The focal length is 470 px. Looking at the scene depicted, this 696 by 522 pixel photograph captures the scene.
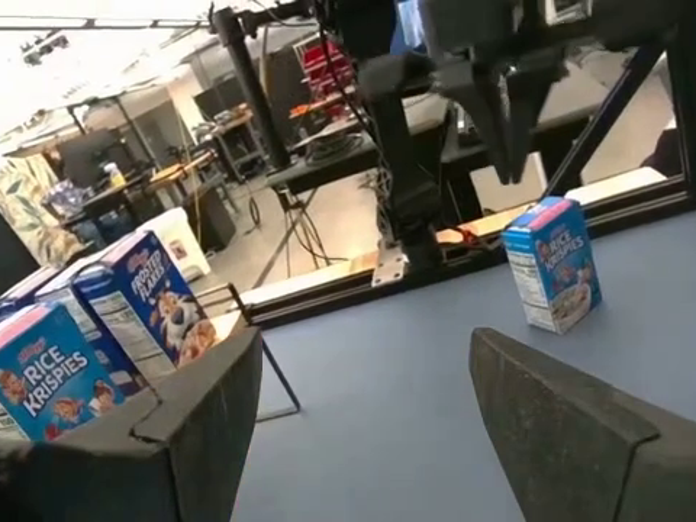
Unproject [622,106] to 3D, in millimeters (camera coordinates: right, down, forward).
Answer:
(321, -181, 564)

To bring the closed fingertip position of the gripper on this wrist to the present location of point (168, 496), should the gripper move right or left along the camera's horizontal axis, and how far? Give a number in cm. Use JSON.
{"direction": "left", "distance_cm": 2.7}

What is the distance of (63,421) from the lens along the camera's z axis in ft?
0.959

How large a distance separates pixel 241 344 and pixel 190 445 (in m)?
0.031

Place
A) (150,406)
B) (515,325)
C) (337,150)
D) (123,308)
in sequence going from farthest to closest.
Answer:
(337,150) → (515,325) → (123,308) → (150,406)

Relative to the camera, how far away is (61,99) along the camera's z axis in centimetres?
445.7

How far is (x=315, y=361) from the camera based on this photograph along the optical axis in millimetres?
630

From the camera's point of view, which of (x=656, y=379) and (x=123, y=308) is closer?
(x=123, y=308)

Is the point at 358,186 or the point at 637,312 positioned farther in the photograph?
the point at 358,186

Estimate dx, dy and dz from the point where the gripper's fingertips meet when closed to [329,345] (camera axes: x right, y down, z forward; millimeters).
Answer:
(-31, 97, 539)

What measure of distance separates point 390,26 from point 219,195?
14.260ft

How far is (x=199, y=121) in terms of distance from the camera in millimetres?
4937

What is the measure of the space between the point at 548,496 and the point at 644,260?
1.857 ft

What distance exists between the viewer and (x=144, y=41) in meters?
4.617

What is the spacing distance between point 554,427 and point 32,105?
5.492 metres

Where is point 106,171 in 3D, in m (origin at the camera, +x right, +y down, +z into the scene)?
(-2.279, -0.840, 4.302)

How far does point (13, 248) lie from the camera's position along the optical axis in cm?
491.3

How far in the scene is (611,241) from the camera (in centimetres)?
61.2

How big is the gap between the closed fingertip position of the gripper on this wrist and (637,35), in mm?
282

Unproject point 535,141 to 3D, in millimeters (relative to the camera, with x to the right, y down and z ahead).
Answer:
(381, -244, 978)

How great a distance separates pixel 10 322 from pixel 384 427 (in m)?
0.339

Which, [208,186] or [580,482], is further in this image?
[208,186]

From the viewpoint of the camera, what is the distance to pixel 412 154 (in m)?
0.621

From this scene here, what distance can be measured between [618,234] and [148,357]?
577 mm

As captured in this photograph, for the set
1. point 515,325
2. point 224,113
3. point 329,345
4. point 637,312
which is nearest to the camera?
point 637,312

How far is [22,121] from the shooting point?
4.374 metres

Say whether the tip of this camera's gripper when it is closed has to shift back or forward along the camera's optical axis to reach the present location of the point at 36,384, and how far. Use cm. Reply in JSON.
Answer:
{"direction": "forward", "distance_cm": 17.4}
